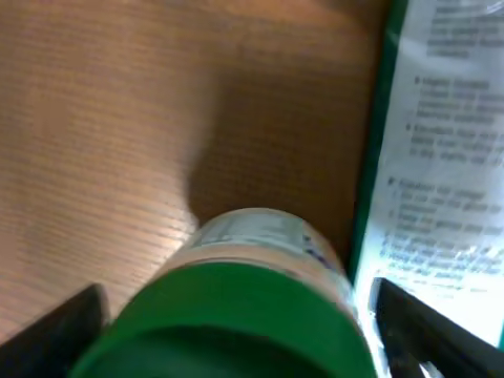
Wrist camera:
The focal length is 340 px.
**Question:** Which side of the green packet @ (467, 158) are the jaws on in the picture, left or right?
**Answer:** left

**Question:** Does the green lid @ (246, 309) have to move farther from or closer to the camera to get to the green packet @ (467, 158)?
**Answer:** farther

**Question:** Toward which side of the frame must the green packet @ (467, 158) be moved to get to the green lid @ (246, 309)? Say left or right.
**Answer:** left

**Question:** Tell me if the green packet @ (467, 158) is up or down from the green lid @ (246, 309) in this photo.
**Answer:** up

